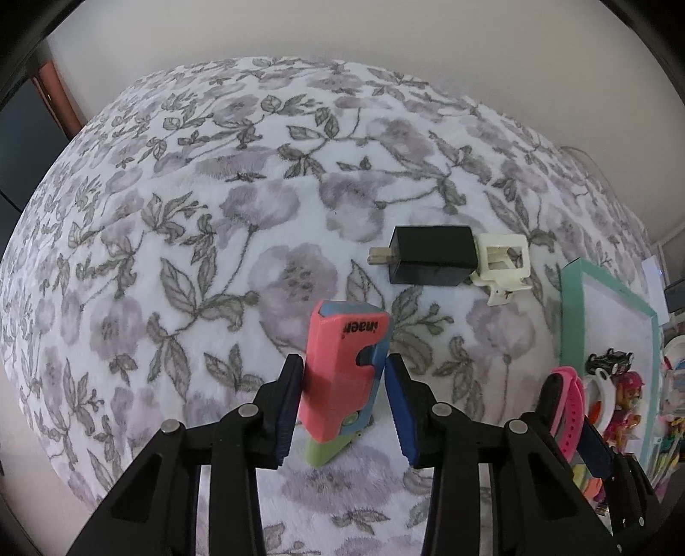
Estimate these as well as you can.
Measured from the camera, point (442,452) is 6.2 cm away.
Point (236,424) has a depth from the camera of 6.8 cm.
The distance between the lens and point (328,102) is 25.3 cm.
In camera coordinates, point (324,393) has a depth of 11.0 cm.
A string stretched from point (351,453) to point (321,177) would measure 20.8 cm.
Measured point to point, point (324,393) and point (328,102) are 30.8 cm apart.
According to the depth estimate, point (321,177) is 20.4 cm from the camera.
